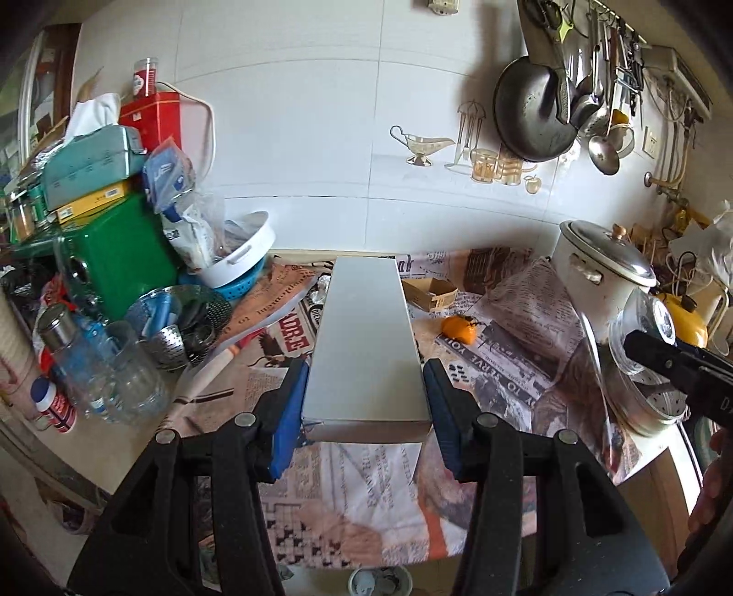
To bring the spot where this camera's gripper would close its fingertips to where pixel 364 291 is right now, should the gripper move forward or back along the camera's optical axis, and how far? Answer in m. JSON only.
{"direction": "forward", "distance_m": 0.032}

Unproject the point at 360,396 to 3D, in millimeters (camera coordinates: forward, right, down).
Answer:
(100, -3, 37)

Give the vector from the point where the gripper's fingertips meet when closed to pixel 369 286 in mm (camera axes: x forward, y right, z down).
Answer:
(38, 2, -40)

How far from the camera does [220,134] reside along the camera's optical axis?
17.54 inches

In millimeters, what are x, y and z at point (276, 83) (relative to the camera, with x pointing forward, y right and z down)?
(399, -170, -400)

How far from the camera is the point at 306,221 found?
575 millimetres

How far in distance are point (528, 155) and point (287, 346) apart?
0.593 metres

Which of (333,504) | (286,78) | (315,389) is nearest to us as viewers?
(315,389)

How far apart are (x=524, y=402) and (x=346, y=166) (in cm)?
52.7

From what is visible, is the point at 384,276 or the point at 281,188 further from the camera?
the point at 281,188

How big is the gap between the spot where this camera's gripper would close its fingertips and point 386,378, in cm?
2.6

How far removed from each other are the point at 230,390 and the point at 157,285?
25.6 cm

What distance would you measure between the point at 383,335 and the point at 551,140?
570mm

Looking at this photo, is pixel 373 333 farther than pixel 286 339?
No

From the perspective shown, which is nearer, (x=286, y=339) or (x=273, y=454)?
(x=273, y=454)

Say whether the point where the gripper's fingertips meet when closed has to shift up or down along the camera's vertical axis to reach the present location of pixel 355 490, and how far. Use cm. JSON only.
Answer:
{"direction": "down", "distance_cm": 18.4}

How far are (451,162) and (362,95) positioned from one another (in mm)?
223

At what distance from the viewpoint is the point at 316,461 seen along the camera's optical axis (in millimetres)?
287

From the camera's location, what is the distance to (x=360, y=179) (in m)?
0.530

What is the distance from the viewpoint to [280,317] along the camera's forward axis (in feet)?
1.581

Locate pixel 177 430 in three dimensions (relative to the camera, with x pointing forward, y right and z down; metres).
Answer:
(0.276, -0.247, 0.176)

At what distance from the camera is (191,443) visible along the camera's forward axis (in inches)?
2.52

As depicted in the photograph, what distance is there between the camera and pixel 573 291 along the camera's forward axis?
1.392ft

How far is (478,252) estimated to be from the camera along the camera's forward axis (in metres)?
0.623

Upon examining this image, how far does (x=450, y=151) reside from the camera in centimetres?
49.6

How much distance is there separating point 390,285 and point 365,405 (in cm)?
8.8

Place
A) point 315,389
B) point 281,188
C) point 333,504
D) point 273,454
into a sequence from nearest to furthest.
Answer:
point 273,454
point 315,389
point 333,504
point 281,188
